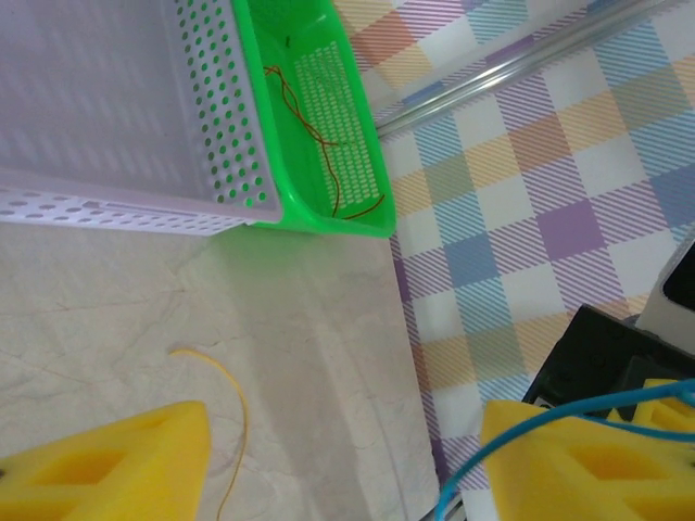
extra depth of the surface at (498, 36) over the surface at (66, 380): 0.489 meters
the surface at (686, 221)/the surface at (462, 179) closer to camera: The surface at (686, 221)
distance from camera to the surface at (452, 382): 0.784 meters
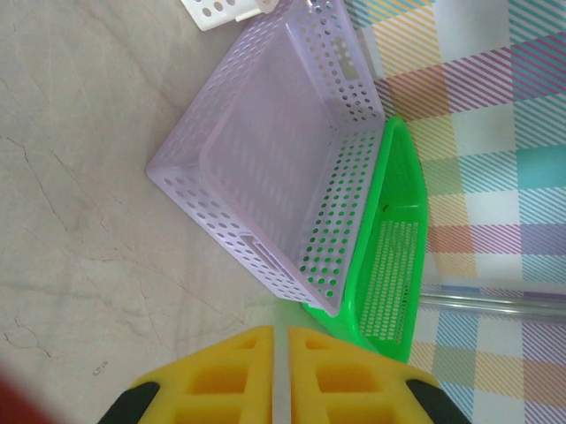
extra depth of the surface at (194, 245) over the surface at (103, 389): 0.076 meters
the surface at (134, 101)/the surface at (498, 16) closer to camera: The surface at (134, 101)
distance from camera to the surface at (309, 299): 0.388 meters
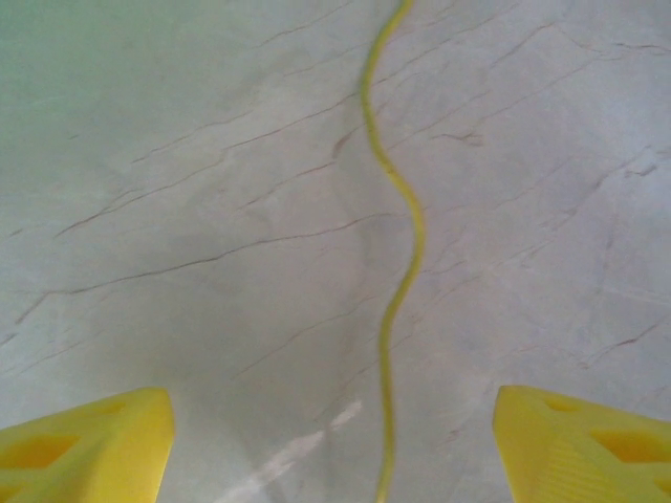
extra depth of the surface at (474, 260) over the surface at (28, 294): 0.043 meters
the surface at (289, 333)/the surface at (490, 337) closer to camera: The surface at (289, 333)
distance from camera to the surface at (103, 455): 0.067 meters
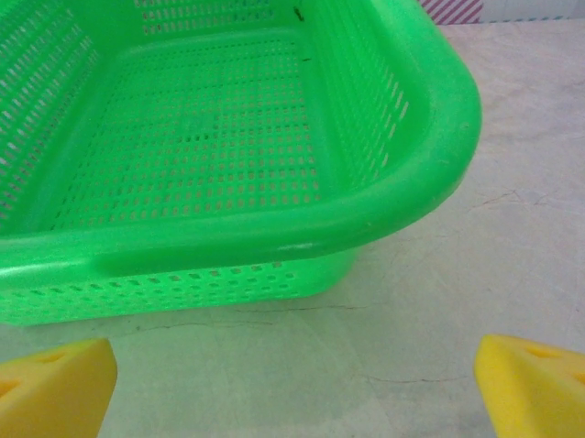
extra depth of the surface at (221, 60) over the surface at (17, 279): 0.248 meters
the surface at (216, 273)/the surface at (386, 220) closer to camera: The surface at (386, 220)
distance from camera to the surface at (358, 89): 0.196 meters
